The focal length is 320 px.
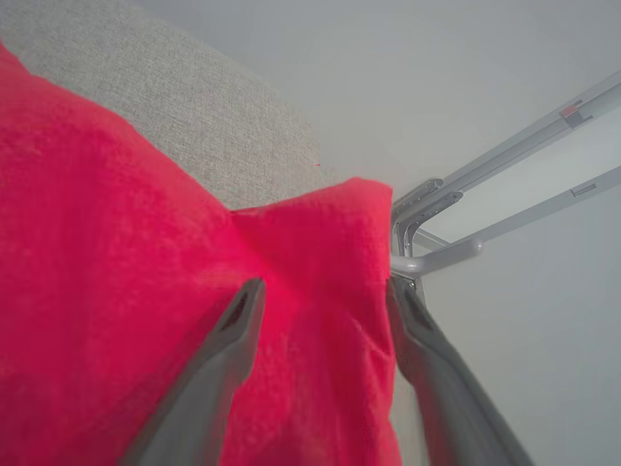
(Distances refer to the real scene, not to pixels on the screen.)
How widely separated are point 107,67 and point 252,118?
8.0 cm

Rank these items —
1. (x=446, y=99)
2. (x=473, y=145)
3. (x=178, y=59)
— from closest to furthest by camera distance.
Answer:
1. (x=178, y=59)
2. (x=446, y=99)
3. (x=473, y=145)

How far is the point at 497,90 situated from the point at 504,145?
4.44 inches

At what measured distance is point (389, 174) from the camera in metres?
0.633

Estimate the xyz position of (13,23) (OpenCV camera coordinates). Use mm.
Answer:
(-128, -91, 142)

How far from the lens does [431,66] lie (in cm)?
45.6

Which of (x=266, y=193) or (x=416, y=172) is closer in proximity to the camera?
(x=266, y=193)

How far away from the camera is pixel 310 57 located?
1.512 feet

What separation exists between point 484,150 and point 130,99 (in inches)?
22.40

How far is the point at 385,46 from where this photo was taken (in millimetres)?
438

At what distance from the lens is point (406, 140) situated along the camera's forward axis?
559mm

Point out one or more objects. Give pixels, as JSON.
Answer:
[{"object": "red fabric garment", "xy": [68, 259]}]

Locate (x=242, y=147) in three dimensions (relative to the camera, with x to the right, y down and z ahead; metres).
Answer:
(-0.040, -0.050, 0.193)

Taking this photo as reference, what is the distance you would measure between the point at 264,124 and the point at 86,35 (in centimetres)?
10.0

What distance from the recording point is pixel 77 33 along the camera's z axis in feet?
0.522

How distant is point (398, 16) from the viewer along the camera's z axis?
407 millimetres

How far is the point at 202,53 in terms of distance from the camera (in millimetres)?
211

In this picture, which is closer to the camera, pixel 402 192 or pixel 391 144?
pixel 391 144
